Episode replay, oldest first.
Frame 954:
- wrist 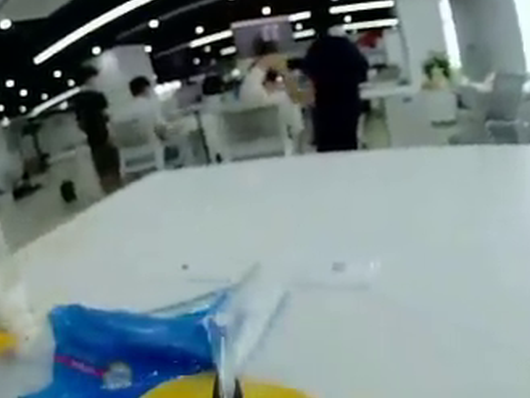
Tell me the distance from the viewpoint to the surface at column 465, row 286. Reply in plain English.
From the viewpoint of this photo, the surface at column 465, row 286 is 28.7 centimeters away.
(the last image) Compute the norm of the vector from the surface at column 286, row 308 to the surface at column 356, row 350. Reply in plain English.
The surface at column 356, row 350 lies at a distance from the surface at column 286, row 308 of about 9.1 centimeters.
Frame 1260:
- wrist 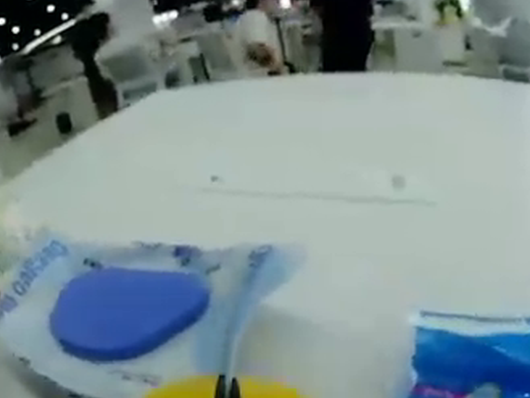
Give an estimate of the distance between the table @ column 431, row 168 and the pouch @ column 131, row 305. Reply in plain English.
The estimated distance from the pouch @ column 131, row 305 to the table @ column 431, row 168 is 31.0 centimeters.
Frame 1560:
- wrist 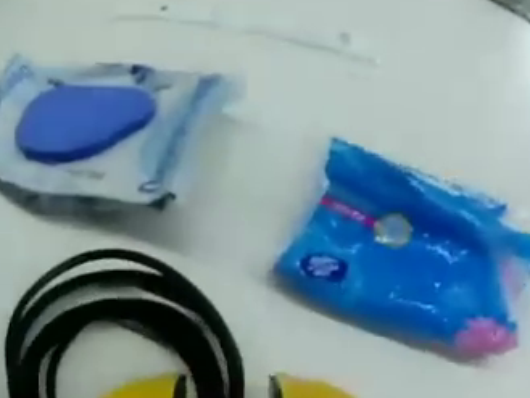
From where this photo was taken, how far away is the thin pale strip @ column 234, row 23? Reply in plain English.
From the viewpoint of this photo, the thin pale strip @ column 234, row 23 is 30.8 centimeters away.
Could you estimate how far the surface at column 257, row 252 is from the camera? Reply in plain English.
Along the camera's viewing axis, the surface at column 257, row 252 is 16.3 centimeters out.
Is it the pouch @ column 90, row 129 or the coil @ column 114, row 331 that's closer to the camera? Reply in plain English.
Of the pouch @ column 90, row 129 and the coil @ column 114, row 331, the lower depth value goes to the coil.
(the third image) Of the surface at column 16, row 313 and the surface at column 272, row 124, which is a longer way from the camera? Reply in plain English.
Of the two, the surface at column 16, row 313 and the surface at column 272, row 124, the farther is the surface at column 272, row 124.
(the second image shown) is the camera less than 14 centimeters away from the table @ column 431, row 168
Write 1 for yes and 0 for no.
0
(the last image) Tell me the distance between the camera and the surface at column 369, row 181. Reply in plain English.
The camera is separated from the surface at column 369, row 181 by 14.8 centimeters.
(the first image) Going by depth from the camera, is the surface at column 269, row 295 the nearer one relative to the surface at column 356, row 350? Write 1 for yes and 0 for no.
0
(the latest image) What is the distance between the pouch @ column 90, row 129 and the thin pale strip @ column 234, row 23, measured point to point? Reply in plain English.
The distance from the pouch @ column 90, row 129 to the thin pale strip @ column 234, row 23 is 19.8 centimeters.
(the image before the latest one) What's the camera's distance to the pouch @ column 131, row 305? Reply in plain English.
The camera depth at the pouch @ column 131, row 305 is 17.1 centimeters.
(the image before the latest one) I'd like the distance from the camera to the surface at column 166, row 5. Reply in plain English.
In camera coordinates, the surface at column 166, row 5 has a depth of 290.6 centimeters.
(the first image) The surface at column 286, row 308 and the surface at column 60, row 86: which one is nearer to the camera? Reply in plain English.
In the comparison between the surface at column 286, row 308 and the surface at column 60, row 86, the closer to the camera is the surface at column 286, row 308.
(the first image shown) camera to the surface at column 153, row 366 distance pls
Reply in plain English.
The distance from the camera to the surface at column 153, row 366 is 12.6 centimeters.
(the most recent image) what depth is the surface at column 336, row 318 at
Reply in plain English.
The camera is separated from the surface at column 336, row 318 by 14.6 centimeters.
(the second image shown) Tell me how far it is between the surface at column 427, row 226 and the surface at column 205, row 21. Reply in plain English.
From the surface at column 427, row 226 to the surface at column 205, row 21 it is 333.0 centimeters.
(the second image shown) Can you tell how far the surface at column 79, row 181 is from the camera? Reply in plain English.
The estimated depth of the surface at column 79, row 181 from the camera is 46.5 centimeters.
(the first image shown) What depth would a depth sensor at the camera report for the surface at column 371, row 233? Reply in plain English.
The surface at column 371, row 233 sits 43.4 centimeters from the camera.
